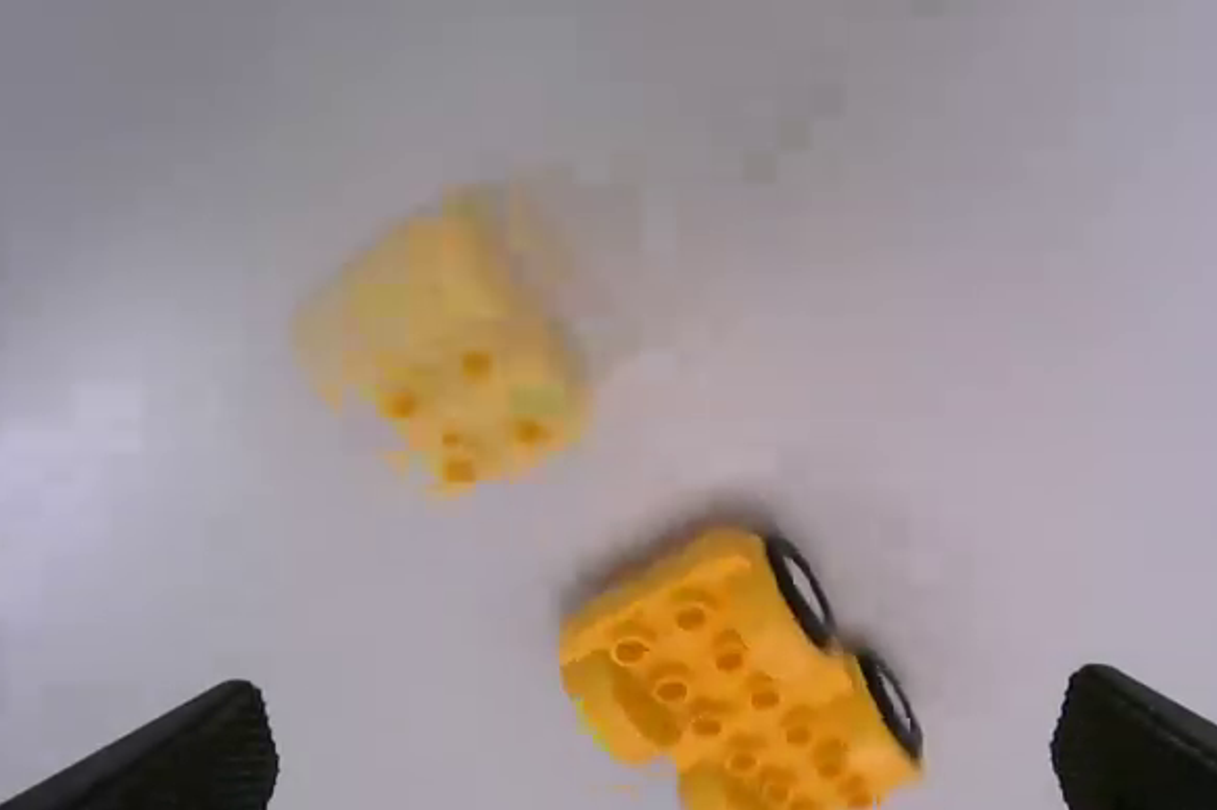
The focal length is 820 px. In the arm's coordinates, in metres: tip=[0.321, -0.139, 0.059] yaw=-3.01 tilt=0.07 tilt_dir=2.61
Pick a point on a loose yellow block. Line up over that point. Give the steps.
Loose yellow block: at (456, 347)
Going straight down, the gripper lands at: (638, 386)
Error right in the picture ~ -0.034 m
Error up in the picture ~ 0.016 m
Picture right, in the arm's axes = (cos(yaw), sin(yaw)) = (cos(-3.01), sin(-3.01)) = (-0.991, -0.131)
Picture up, in the arm's axes = (-sin(yaw), cos(yaw)) = (0.131, -0.991)
Move = error right * picture right + error up * picture up = -0.034 * (-0.991, -0.131) + 0.016 * (0.131, -0.991) = (0.036, -0.011) m
Goal = tip + move = (0.321, -0.139) + (0.036, -0.011) = (0.357, -0.150) m
Distance to move = sqrt(0.036**2 + (-0.011)**2) = 0.038 m
Lined up already (within 0.02 m)? 0.038 >= 0.02, so no
